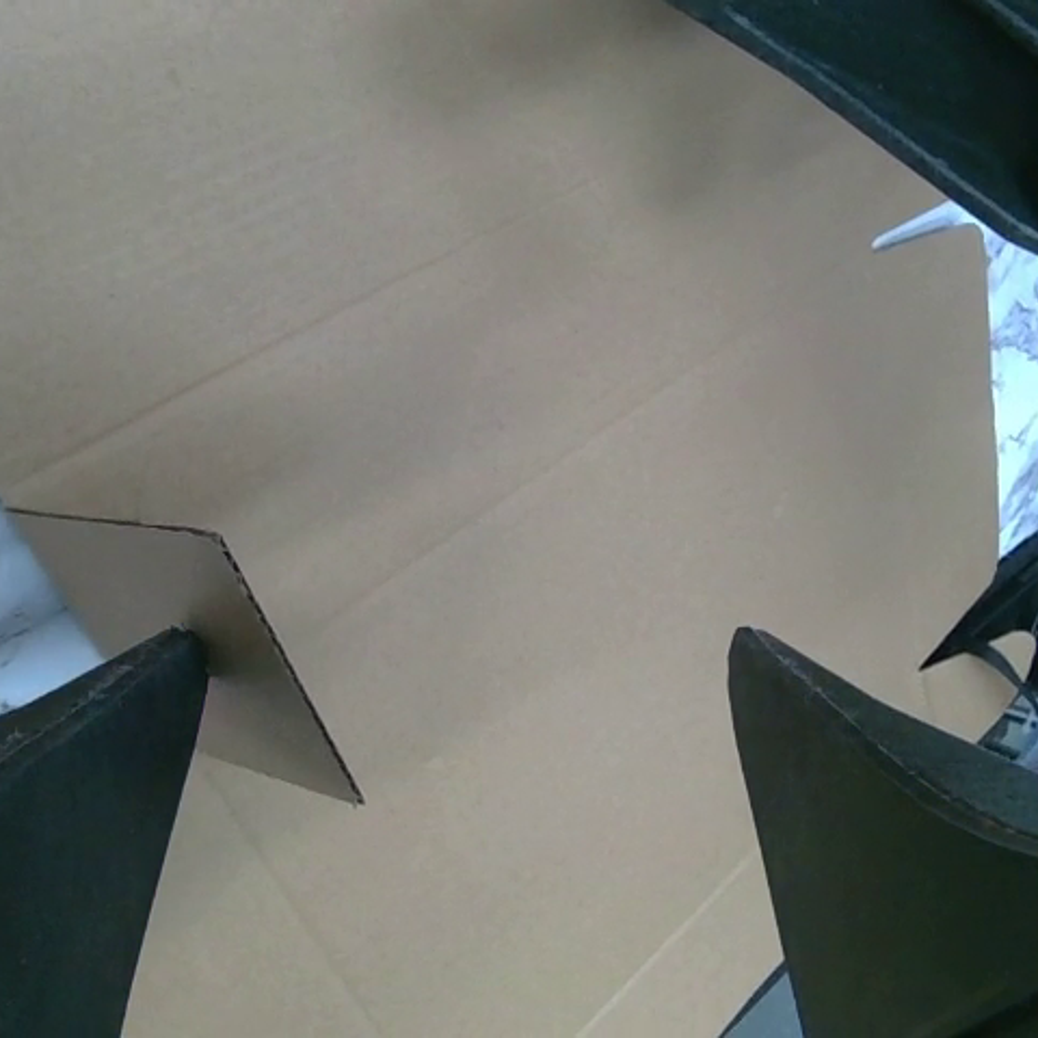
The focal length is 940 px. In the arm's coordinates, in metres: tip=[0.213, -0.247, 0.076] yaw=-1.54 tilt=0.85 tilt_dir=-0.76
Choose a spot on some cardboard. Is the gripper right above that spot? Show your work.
Cardboard: pixel (388, 286)
Going straight down, the gripper lands at: (282, 550)
Gap right in the image ≈ 0.027 m
Gap up in the image ≈ 0.052 m
Image right, in the arm's axes = (cos(yaw), sin(yaw)) = (cos(-1.54), sin(-1.54)) = (0.031, -1.000)
Image up, in the arm's axes = (-sin(yaw), cos(yaw)) = (1.000, 0.031)
Move = gap right × image right + gap up × image up = 0.027 × (0.031, -1.000) + 0.052 × (1.000, 0.031) = (0.053, -0.025) m
Goal = tip + move = (0.213, -0.247) + (0.053, -0.025) = (0.266, -0.272) m
Distance to move = √(0.053² + (-0.025)²) = 0.059 m
Lined up (within 0.02 m)? 0.059 ≥ 0.02, so no
